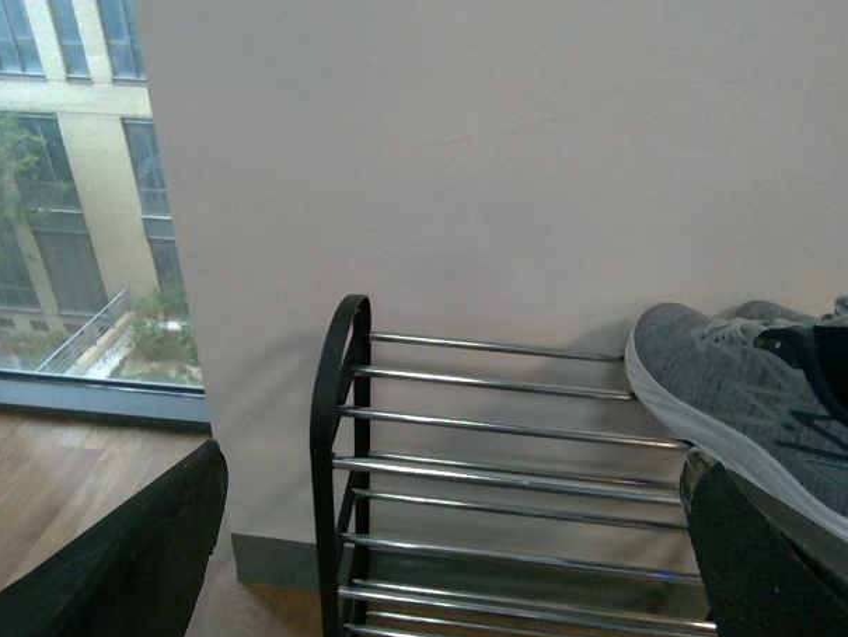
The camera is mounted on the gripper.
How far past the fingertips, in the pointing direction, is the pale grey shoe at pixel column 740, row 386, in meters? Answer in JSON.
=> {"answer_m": 0.218}
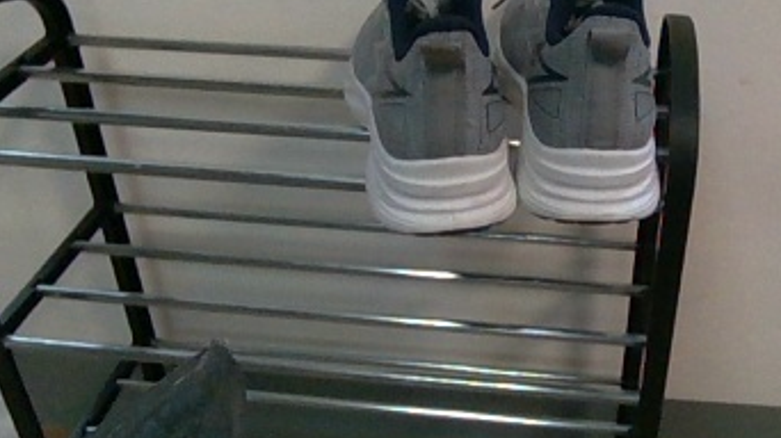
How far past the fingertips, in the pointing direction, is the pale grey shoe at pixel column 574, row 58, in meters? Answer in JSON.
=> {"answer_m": 0.361}
